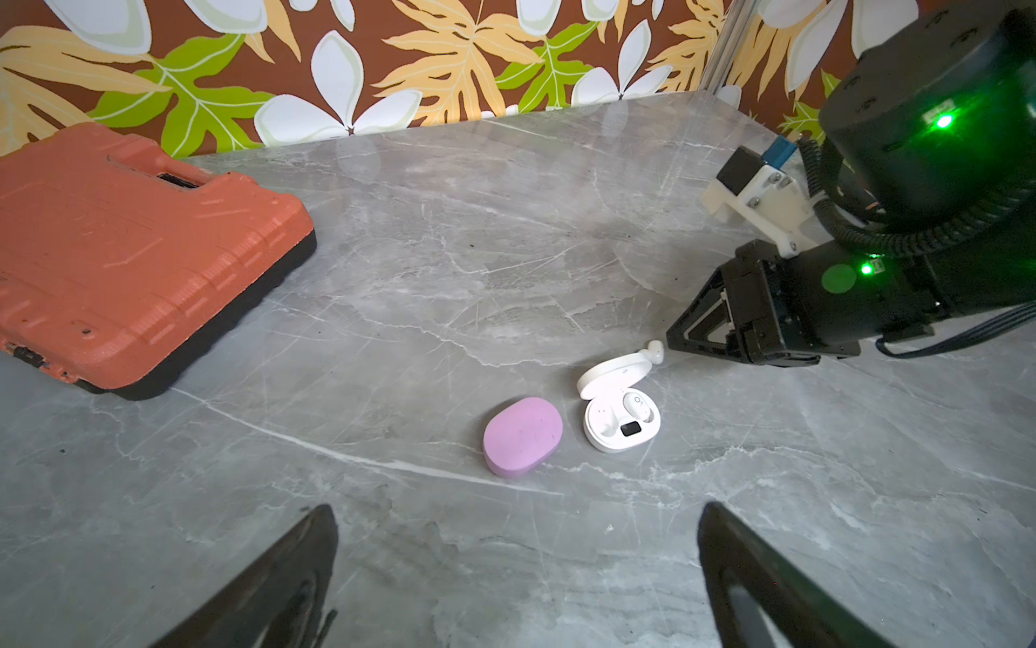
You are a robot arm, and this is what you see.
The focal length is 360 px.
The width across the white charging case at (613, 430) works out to 51 mm.
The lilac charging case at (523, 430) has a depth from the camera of 252 mm.
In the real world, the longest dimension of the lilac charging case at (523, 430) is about 60 mm.
